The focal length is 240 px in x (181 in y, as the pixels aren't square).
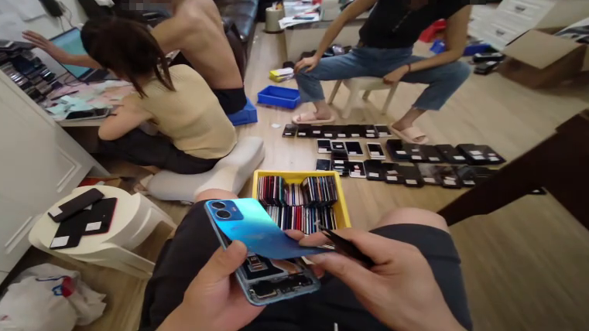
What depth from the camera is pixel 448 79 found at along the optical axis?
1343mm

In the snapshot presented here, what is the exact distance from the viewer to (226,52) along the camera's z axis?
1.20 meters

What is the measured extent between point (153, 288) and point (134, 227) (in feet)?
1.17

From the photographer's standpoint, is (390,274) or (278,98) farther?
(278,98)

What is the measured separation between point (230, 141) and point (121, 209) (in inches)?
22.34

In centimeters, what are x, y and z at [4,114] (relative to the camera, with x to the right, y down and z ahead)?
(-93.9, -23.5, 61.6)

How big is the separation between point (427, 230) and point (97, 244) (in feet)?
2.50

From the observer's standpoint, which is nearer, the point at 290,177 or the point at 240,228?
the point at 240,228

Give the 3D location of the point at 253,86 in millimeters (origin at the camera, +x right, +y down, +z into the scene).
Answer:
(-321, -789, 1905)

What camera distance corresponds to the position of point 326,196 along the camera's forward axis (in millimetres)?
1001

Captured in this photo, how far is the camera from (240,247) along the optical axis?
0.19m

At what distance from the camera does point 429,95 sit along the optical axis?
139.6 centimetres

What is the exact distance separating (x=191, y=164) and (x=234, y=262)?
2.858ft

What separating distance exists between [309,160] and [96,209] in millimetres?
1013

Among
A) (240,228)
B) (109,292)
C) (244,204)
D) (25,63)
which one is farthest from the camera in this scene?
(25,63)

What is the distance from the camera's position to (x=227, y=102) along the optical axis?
1.33 meters

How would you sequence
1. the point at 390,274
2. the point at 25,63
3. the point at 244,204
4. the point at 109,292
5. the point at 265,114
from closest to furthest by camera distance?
the point at 390,274, the point at 244,204, the point at 109,292, the point at 25,63, the point at 265,114

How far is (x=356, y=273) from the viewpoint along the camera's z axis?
0.21 m

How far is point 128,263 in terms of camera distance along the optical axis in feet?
1.90

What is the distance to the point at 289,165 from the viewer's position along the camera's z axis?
1.31 m

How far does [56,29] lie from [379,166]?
1.90 metres

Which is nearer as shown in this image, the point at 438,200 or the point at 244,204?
the point at 244,204

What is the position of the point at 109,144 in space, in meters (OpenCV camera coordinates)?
(-0.742, -0.124, 0.852)
